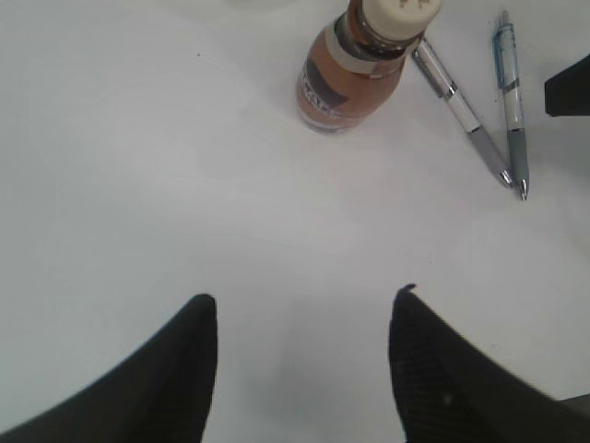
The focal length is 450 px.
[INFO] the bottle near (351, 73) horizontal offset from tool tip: right 3 cm
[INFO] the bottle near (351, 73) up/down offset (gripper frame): up 5 cm
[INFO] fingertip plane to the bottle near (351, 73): 15 cm
